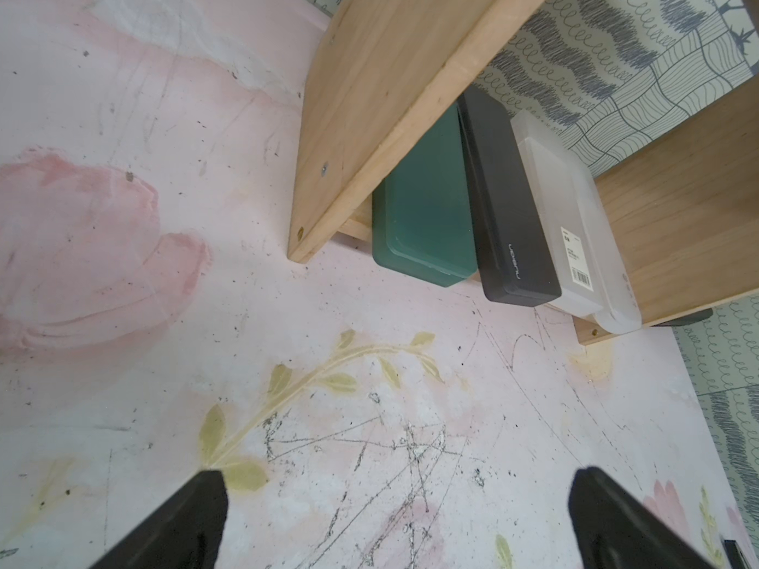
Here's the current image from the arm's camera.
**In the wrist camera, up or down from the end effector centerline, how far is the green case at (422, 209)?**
About 2.1 cm up.

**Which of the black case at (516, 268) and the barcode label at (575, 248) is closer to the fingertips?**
The black case is closer.

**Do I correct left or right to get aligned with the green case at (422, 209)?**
Hmm, right.

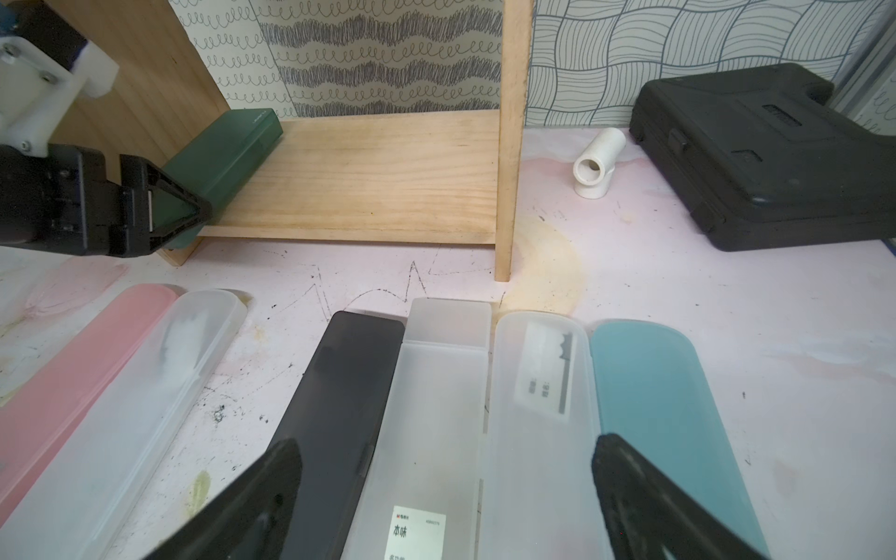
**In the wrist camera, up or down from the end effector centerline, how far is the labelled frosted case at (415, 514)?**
About 11.5 cm down.

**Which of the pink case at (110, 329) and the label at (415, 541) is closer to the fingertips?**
The label is closer.

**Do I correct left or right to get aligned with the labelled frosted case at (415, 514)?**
Hmm, left.

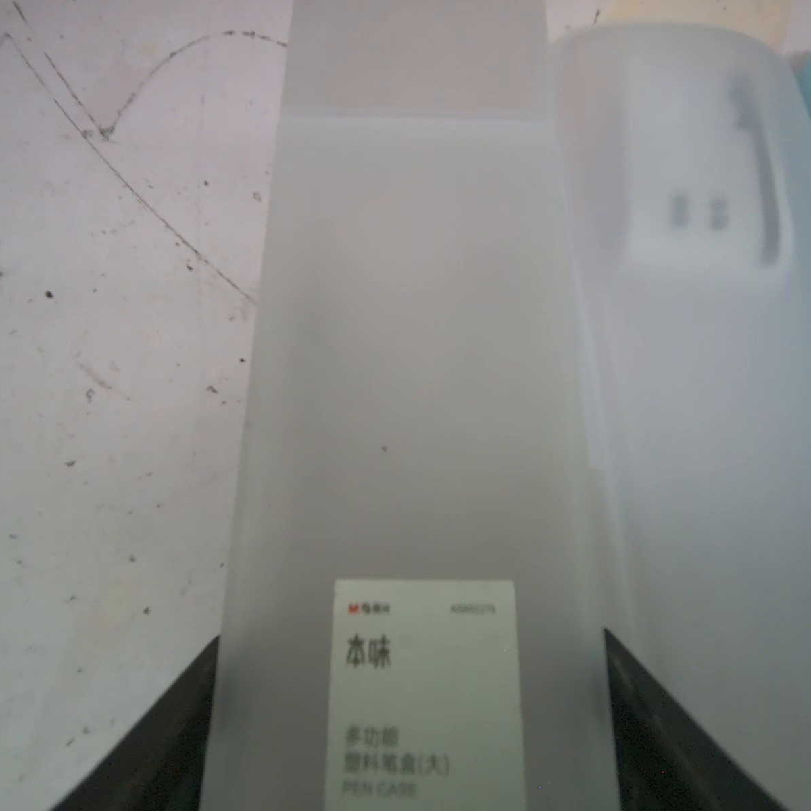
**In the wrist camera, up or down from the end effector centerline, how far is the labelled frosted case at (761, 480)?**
About 2.8 cm up.

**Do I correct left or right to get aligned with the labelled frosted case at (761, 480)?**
Hmm, right.

